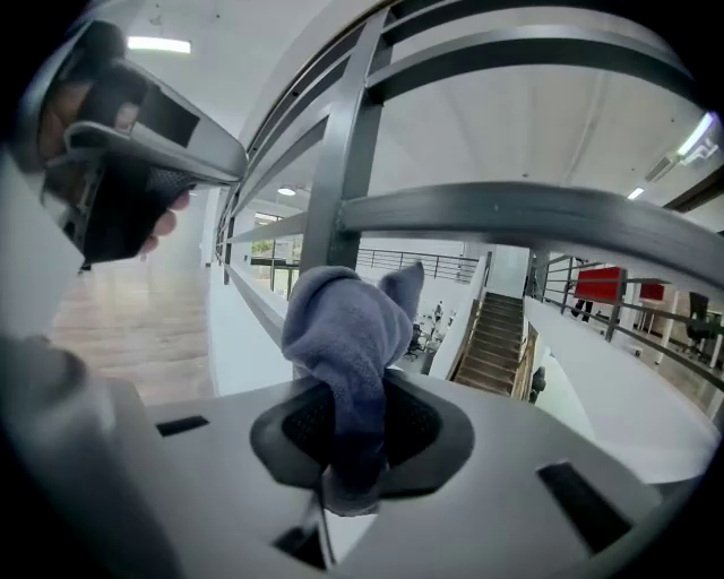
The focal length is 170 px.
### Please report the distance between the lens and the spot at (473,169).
Depth: 409.7 centimetres.

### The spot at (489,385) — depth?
It's about 279.2 centimetres away.

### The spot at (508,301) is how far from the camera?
423.1 centimetres.

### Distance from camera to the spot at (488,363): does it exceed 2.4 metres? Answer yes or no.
yes

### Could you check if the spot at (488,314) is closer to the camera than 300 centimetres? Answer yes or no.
no

